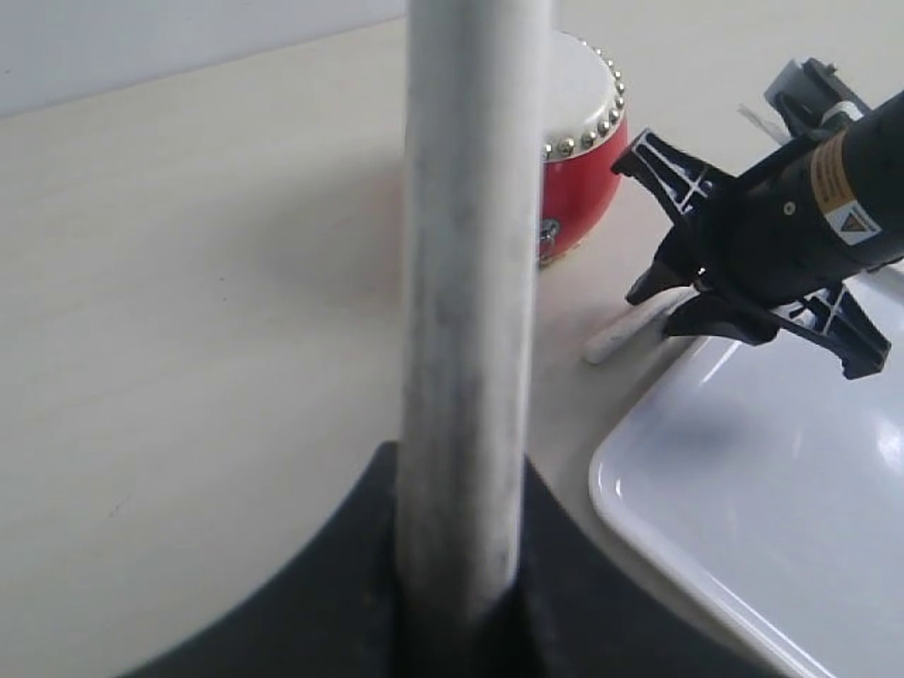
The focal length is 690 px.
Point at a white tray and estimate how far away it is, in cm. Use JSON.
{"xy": [752, 476], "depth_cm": 36.2}
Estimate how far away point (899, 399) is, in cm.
38.7
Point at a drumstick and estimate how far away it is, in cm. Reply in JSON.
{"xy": [608, 339], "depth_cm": 41.2}
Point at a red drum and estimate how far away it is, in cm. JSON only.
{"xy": [585, 95], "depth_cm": 38.5}
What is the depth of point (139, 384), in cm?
40.3
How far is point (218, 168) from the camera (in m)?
0.51
